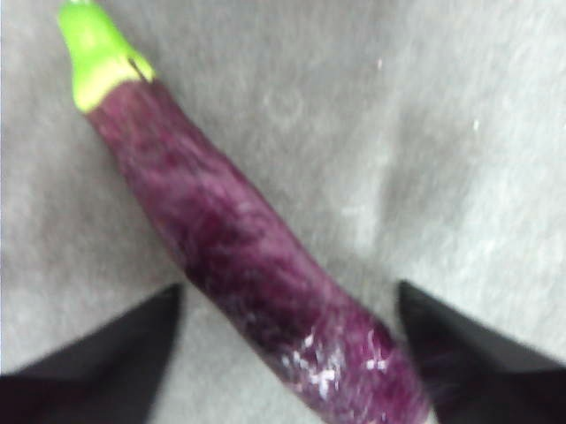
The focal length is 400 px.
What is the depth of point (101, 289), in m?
0.14
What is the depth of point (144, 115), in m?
0.11
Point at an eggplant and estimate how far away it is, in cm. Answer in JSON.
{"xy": [257, 266], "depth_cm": 11.5}
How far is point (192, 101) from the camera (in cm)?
14.0
